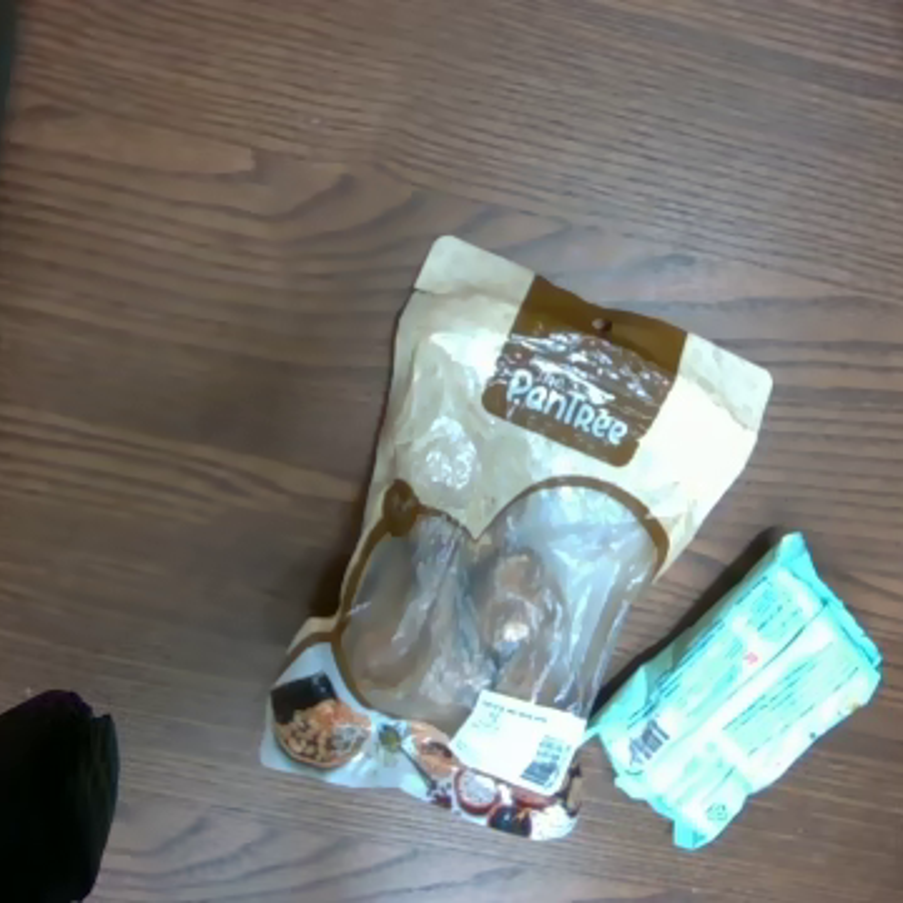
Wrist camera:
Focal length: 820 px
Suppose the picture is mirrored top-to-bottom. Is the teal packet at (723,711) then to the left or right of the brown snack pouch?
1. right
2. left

1

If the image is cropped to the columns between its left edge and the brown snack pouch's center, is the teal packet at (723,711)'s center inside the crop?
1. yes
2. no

2

